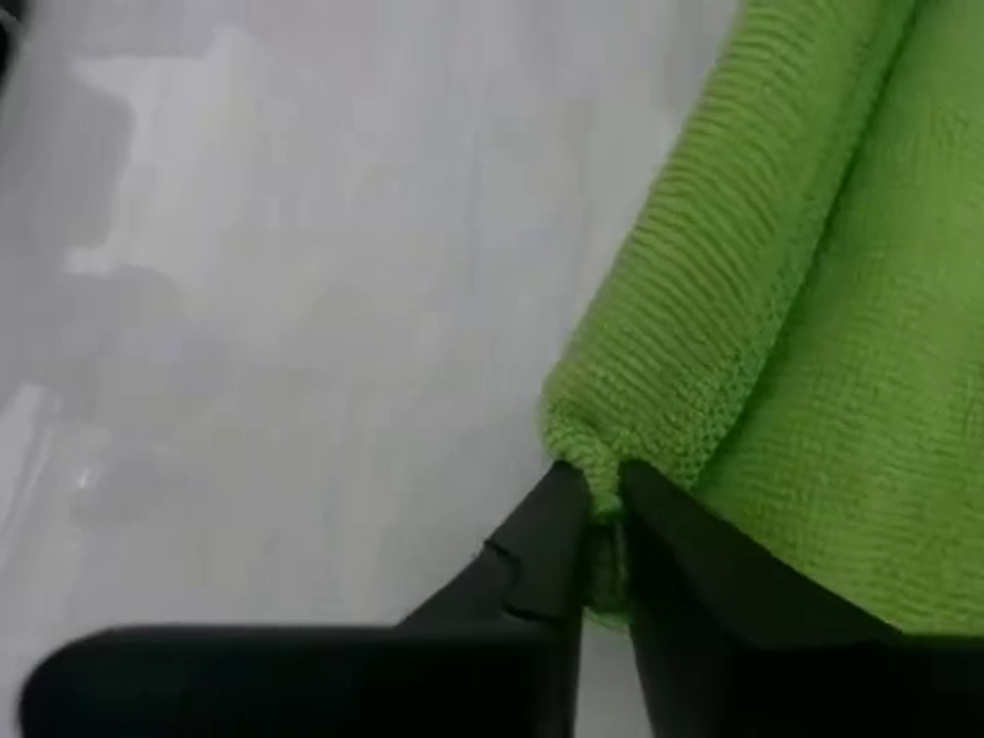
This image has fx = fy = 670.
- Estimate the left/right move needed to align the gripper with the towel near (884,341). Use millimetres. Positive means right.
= +42
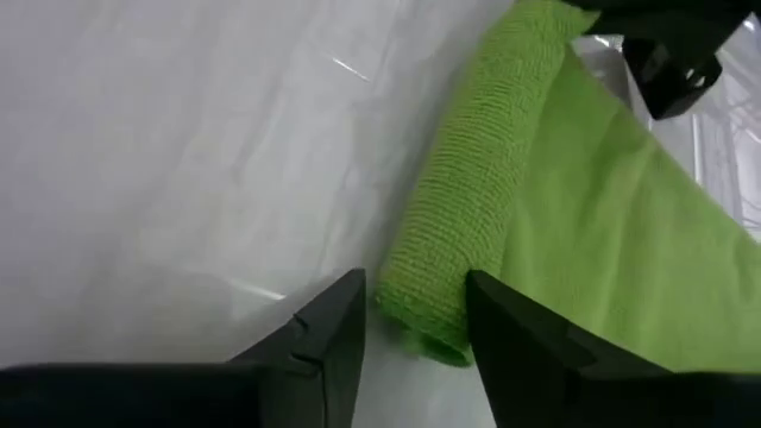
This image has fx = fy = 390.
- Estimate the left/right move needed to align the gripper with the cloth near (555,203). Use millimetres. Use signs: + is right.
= +64
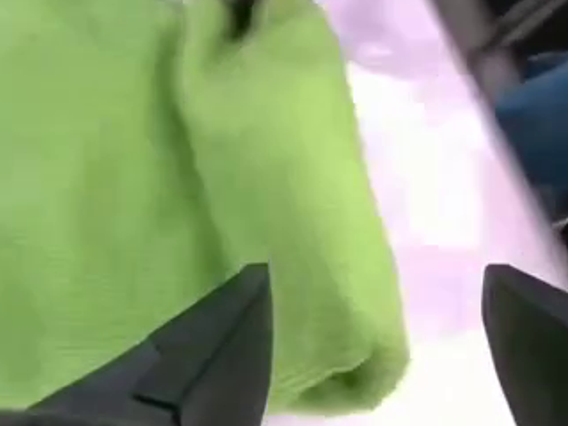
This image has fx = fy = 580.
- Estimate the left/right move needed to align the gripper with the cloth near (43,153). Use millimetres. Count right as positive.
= -93
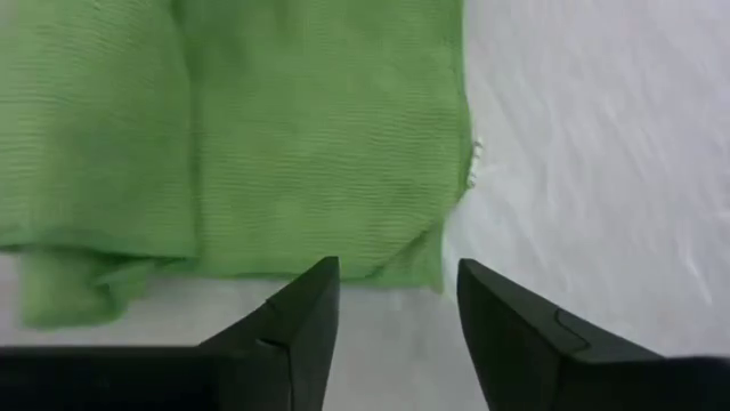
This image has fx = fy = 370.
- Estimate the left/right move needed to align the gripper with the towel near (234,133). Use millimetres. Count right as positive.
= -67
